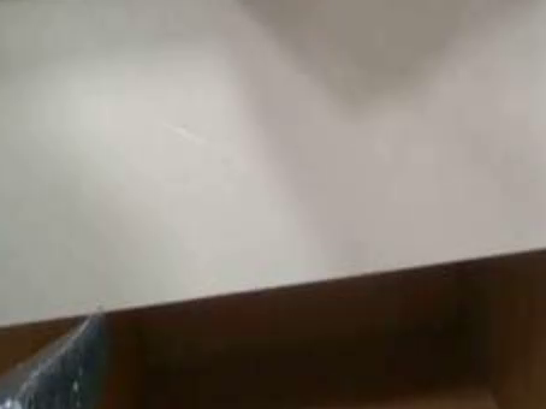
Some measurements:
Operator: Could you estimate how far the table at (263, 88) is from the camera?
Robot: From the lens, the table at (263, 88) is about 30.4 cm away.
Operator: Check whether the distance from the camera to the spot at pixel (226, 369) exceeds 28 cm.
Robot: yes
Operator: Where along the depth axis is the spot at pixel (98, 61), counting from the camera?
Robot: Measured from the camera, the spot at pixel (98, 61) is 29.9 cm away.
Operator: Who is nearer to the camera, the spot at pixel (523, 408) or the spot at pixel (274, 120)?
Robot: Comparing the spot at pixel (523, 408) with the spot at pixel (274, 120), the nearer to the camera is the spot at pixel (274, 120).
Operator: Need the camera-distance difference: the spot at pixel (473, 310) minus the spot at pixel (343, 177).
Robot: The camera's distance to the spot at pixel (473, 310) is greater than its distance to the spot at pixel (343, 177) by 29.9 cm.
